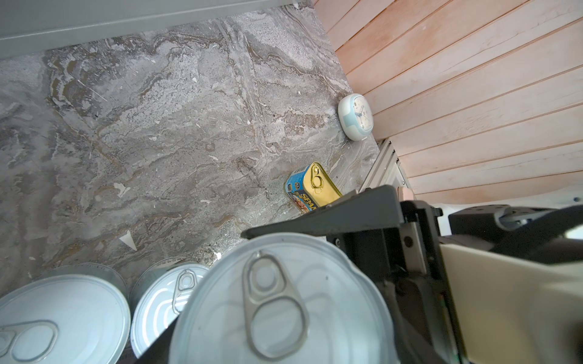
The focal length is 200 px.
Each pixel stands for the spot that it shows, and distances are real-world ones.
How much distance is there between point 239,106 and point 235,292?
28.3 centimetres

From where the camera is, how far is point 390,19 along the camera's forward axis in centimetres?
47.9

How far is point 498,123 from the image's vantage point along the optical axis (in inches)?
18.75

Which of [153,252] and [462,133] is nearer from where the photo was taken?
[153,252]

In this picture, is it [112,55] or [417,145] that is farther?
[417,145]

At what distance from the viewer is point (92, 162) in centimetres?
19.5

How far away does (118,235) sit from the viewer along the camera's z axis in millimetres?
198

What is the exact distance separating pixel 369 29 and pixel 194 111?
0.495m

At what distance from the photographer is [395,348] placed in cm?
7.4

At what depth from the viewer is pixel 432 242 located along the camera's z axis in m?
0.109

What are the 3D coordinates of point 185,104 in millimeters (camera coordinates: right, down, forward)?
(-126, -97, 257)

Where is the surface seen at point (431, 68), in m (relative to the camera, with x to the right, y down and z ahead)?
(0.349, -0.266, 0.486)

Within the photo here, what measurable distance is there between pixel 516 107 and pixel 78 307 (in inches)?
29.51

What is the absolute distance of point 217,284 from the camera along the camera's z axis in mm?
70

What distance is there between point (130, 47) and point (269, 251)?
0.282 meters

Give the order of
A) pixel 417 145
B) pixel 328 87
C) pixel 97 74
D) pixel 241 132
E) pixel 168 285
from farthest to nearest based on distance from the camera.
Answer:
pixel 417 145, pixel 328 87, pixel 241 132, pixel 97 74, pixel 168 285

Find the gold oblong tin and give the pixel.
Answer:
(315,186)

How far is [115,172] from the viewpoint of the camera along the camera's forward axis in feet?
0.670
